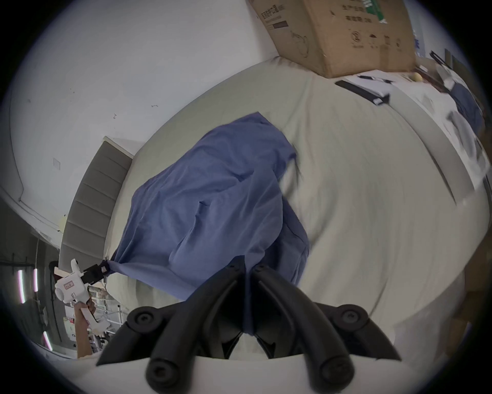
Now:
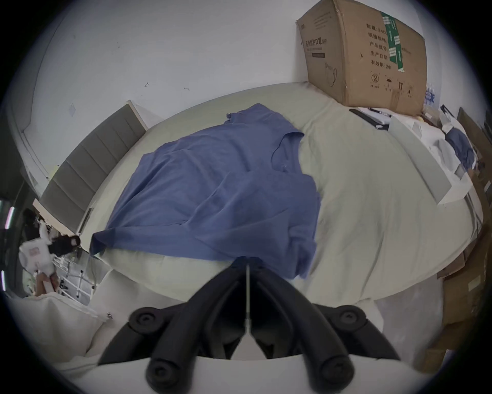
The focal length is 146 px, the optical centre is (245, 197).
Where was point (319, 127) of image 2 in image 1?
[304, 123]
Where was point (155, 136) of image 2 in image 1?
[140, 166]
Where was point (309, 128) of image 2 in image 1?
[291, 128]
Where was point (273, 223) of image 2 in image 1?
hidden
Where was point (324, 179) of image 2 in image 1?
[320, 213]
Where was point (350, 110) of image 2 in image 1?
[337, 83]
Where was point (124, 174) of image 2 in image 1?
[123, 218]
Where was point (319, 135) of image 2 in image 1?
[305, 137]
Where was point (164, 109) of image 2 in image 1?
[141, 132]
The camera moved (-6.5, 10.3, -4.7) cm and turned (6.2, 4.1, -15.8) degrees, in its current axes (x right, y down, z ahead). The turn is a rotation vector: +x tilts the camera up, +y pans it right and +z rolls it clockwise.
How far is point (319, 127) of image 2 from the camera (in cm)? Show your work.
In image 1: (304, 123)
Lens distortion: too large to triangulate
Depth by eye ≈ 34.5 cm
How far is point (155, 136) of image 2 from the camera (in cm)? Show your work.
In image 1: (140, 166)
Lens distortion: too large to triangulate
Depth by eye ≈ 77.4 cm
